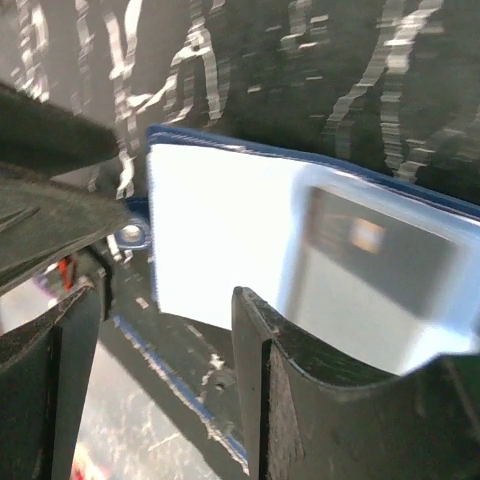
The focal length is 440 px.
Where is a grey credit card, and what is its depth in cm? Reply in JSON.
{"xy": [400, 257], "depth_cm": 14.5}
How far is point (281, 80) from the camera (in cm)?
16.7
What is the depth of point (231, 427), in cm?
29.9
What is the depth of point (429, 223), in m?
0.135
